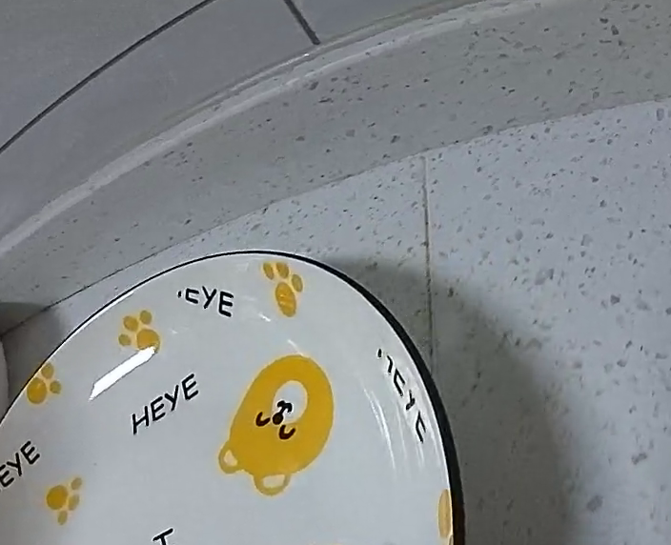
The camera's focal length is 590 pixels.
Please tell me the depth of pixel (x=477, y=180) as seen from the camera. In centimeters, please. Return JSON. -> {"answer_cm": 19.0}
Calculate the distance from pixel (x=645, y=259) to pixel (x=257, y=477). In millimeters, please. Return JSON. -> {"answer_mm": 125}
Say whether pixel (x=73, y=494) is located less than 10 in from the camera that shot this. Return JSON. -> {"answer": true}
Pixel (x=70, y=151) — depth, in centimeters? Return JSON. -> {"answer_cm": 23.5}
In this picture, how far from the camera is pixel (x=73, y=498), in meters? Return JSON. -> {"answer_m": 0.190}
